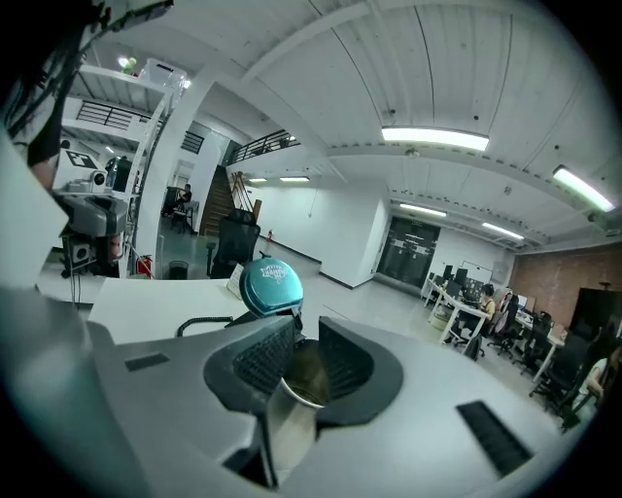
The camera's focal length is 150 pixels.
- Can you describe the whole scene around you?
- I'm in a large white-walled office with long ceiling lights, a staircase at the back and a brick-coloured wall on the right. People sit at rows of desks with black office chairs on the right, and some machinery stands on the left. In front of me are a white table and a shiny teal object with a pale design on it.
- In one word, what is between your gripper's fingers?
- Cup
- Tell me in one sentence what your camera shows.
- A fisheye view looks over a gripper with dark ridged fingers toward a white table and a shiny teal object, in a bright open office with people at desks.
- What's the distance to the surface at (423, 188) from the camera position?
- about 2.83 m
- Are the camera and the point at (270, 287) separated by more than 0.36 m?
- no
